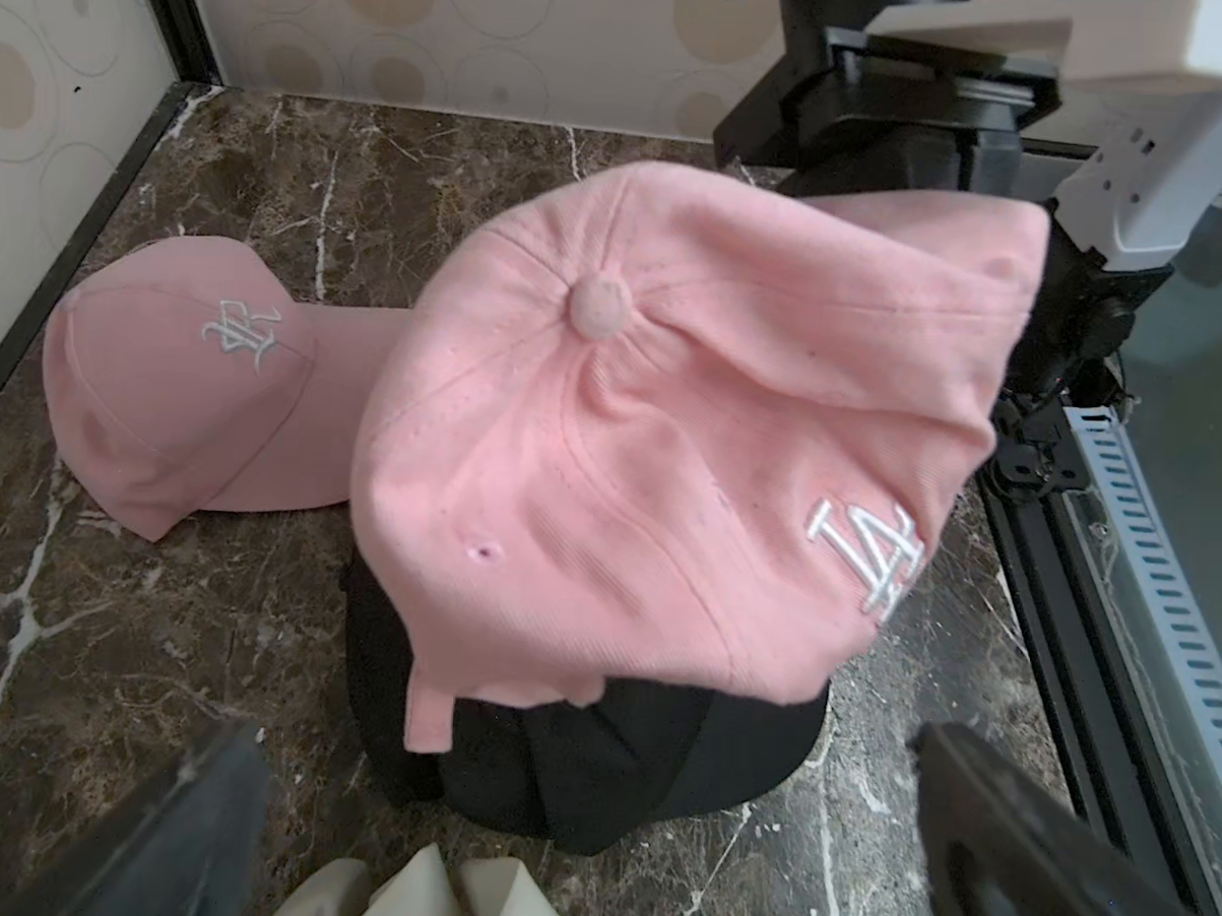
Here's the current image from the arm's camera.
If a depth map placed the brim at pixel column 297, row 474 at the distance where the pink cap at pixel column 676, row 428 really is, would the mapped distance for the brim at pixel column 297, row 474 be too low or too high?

Too low.

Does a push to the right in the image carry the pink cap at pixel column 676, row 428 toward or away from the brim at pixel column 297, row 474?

Away from.

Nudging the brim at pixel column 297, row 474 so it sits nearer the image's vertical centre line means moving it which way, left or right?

Right.

